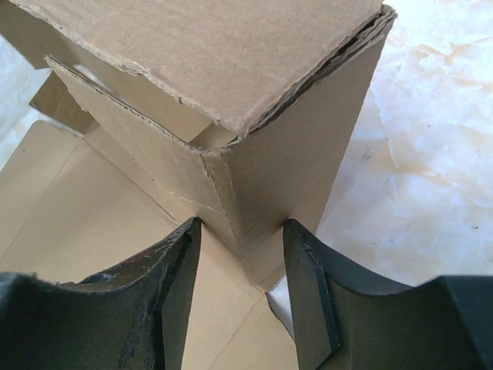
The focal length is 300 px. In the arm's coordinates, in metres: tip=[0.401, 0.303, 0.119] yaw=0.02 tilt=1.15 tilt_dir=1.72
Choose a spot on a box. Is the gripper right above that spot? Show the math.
Box: pixel (232, 99)
Where the gripper would land: (238, 228)
Error right in the image ≈ 0.023 m
Error up in the image ≈ 0.020 m
Image right, in the arm's axes = (cos(yaw), sin(yaw)) = (cos(0.02), sin(0.02)) = (1.000, 0.020)
Image up, in the arm's axes = (-sin(yaw), cos(yaw)) = (-0.020, 1.000)
Move = error right × image right + error up × image up = 0.023 × (1.000, 0.020) + 0.020 × (-0.020, 1.000) = (0.023, 0.020) m
New position = tip + move = (0.401, 0.303) + (0.023, 0.020) = (0.424, 0.323) m
Length of the move = √(0.023² + 0.020²) = 0.030 m
Lined up (within 0.02 m)? 0.030 ≥ 0.02, so no
